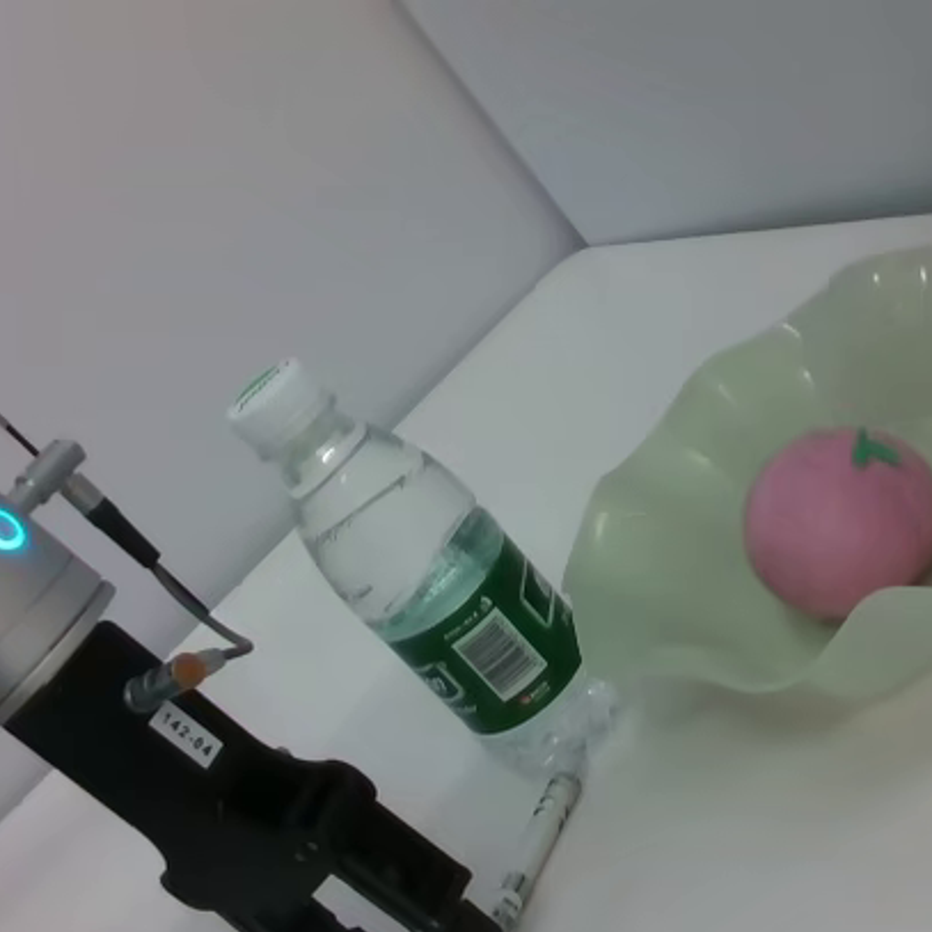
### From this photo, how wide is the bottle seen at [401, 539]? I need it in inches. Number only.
2.2

